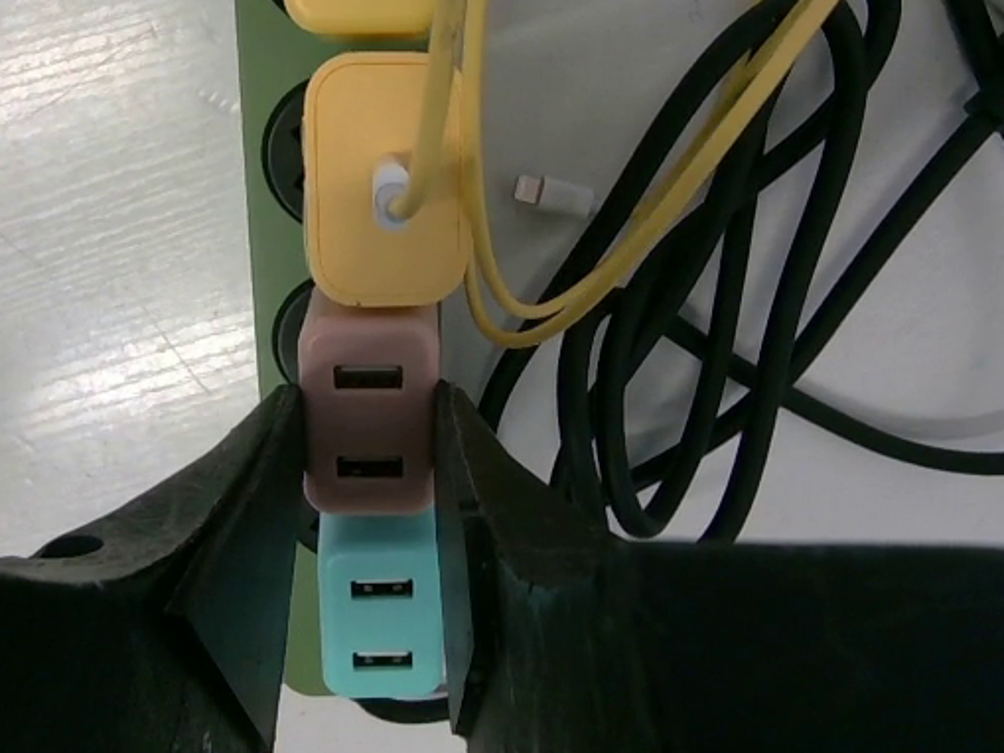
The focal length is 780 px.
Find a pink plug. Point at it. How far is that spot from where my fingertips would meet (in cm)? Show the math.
Where the fingertips would meet: pixel (369, 406), depth ≈ 14.9 cm
Pink plug: pixel (371, 412), depth ≈ 14.1 cm
Forward = object depth - fingertip depth = 14.1 - 14.9 = -0.8 cm
Right of the fingertips ≈ 0.1 cm
Down from the fingertips ≈ 0.0 cm
Distance = √(forward² + right² + down²) = √((-0.8)² + 0.1² + 0.0²) = 0.8 cm
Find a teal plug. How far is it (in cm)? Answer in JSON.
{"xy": [381, 619], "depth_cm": 15.1}
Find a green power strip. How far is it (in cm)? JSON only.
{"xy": [251, 136], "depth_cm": 16.9}
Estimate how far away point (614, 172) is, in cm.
20.5
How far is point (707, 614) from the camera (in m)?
0.032
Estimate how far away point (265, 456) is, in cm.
10.6
